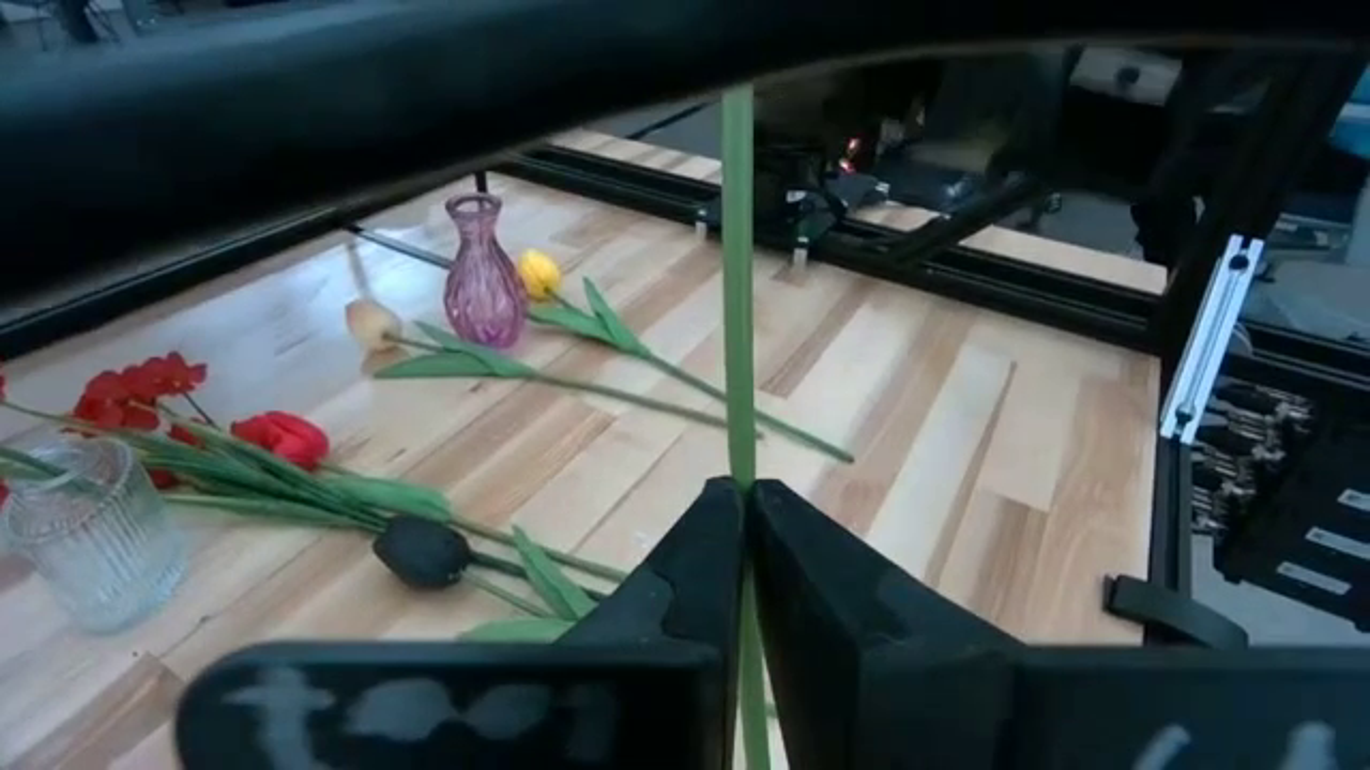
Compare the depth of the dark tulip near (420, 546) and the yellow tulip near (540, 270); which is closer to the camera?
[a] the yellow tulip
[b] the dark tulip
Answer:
b
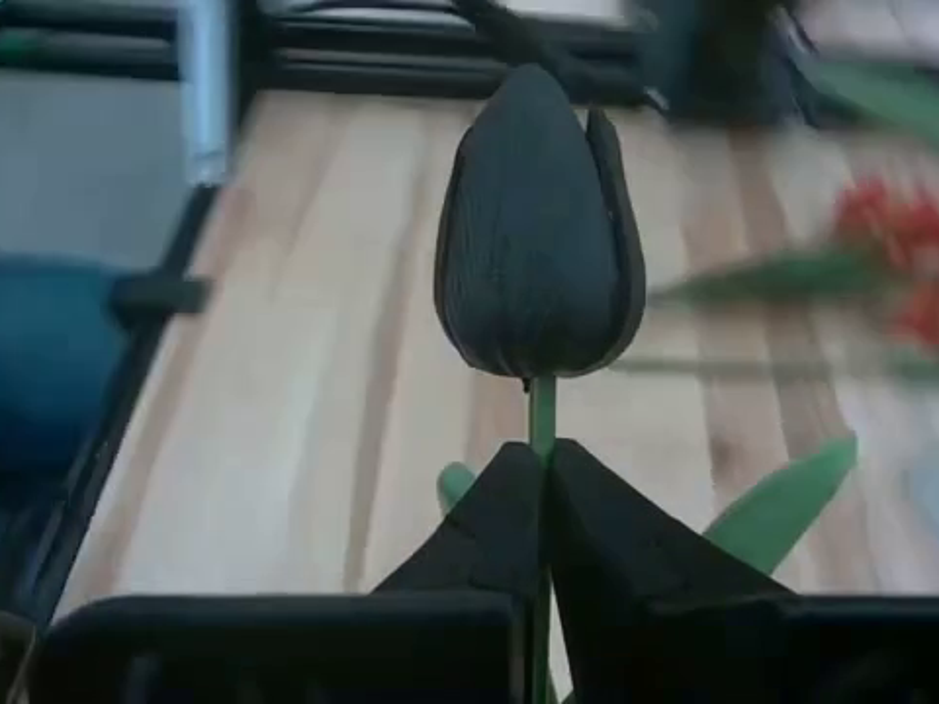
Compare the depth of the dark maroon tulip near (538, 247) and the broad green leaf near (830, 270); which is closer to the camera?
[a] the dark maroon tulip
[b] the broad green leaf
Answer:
a
